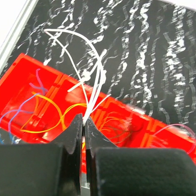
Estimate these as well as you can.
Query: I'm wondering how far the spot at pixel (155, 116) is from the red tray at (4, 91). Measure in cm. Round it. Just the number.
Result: 41
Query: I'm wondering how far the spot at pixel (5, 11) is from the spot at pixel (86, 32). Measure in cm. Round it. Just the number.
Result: 27
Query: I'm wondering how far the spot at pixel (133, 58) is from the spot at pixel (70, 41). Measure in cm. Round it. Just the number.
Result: 21
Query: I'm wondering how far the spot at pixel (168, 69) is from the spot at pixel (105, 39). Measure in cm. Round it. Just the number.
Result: 23
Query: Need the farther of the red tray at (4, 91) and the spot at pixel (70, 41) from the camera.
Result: spot at pixel (70, 41)
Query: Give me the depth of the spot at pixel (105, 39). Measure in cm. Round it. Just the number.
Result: 54
